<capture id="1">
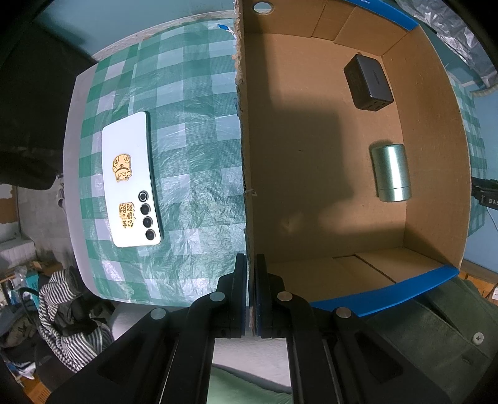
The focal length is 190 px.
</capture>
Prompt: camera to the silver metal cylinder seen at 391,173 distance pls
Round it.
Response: 6 inches

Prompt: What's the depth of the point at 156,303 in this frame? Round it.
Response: 8 inches

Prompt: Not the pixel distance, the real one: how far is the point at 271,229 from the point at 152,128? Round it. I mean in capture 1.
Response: 7 inches

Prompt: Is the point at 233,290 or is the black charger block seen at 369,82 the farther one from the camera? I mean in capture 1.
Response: the black charger block seen at 369,82

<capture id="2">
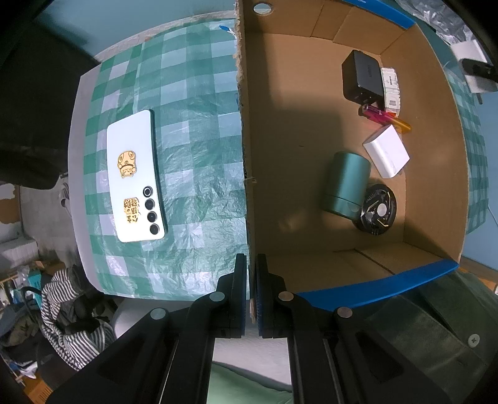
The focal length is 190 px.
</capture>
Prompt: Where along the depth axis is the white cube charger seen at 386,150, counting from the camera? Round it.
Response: 7 inches

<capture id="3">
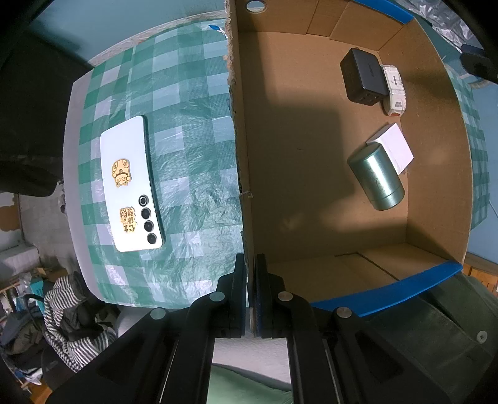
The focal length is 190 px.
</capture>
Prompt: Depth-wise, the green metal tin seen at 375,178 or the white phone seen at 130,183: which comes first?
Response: the green metal tin

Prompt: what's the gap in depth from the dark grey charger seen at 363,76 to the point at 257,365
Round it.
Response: 14 inches

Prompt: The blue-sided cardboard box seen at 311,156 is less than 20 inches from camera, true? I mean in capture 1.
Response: yes

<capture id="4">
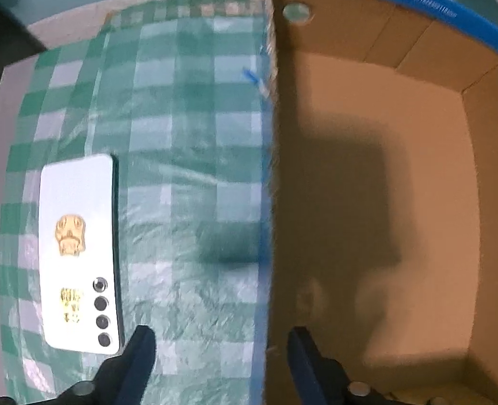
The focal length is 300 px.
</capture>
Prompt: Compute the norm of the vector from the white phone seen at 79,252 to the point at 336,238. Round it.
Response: 8 inches

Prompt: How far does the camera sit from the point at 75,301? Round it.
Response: 8 inches

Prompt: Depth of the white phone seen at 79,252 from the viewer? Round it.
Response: 8 inches

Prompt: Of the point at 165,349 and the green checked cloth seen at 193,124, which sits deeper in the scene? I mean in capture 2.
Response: the green checked cloth seen at 193,124

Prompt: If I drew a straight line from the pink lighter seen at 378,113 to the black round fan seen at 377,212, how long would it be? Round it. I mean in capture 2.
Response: 5 inches

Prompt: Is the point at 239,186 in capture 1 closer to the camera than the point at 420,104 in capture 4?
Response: yes

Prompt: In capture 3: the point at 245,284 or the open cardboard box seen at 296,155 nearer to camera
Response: the point at 245,284

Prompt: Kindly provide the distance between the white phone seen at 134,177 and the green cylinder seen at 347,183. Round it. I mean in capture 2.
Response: 9 inches

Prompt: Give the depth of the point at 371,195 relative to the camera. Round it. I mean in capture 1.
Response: 8 inches

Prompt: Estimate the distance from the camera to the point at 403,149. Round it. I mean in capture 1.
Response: 6 inches

